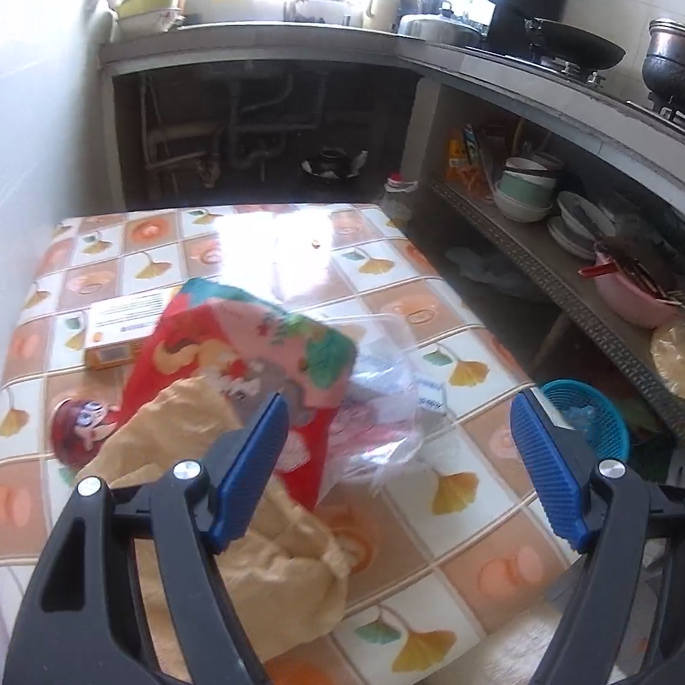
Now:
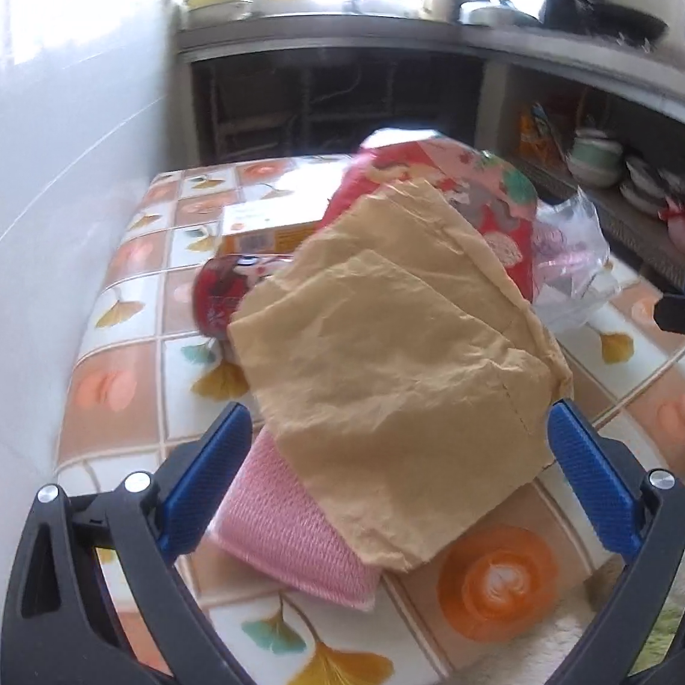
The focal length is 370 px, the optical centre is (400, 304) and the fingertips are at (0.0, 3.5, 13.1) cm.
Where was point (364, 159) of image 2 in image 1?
[160, 330]
